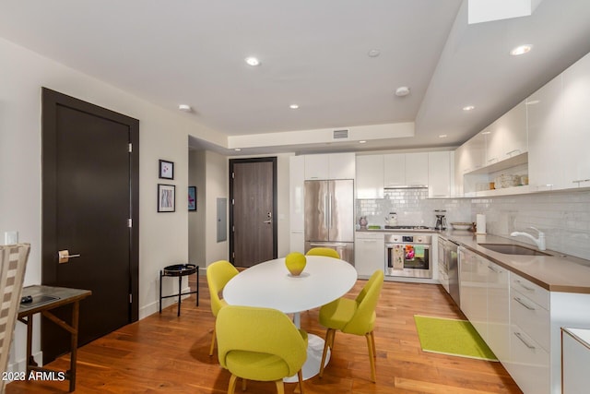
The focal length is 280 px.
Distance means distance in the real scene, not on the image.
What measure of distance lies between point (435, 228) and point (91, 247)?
16.8ft

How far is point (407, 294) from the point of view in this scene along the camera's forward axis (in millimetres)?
4164

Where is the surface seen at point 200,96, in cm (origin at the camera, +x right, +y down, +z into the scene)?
(-111, -118, 327)

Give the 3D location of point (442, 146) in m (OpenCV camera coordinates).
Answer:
(2.70, -0.93, 5.10)

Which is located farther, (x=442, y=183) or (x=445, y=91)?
(x=442, y=183)

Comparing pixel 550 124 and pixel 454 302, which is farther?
pixel 454 302

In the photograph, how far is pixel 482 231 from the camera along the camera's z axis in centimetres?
422

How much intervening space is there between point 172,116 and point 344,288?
3278 mm

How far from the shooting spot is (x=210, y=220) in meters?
5.59

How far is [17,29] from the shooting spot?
6.67 ft

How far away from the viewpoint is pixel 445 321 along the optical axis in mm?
3215

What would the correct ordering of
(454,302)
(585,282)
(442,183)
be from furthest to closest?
(442,183) → (454,302) → (585,282)

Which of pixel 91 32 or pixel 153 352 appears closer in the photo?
pixel 91 32

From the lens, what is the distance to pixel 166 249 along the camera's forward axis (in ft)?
12.2

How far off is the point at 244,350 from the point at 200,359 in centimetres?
129

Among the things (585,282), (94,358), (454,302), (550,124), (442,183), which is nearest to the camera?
(585,282)

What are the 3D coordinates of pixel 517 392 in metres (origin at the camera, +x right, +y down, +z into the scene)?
(1.62, 1.42, 2.03)

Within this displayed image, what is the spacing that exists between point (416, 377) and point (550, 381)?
0.89 m

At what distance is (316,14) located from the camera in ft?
6.07

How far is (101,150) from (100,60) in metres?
0.88

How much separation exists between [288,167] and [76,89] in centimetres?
378

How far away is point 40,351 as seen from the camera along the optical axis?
2.34m

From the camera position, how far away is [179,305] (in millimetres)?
3482
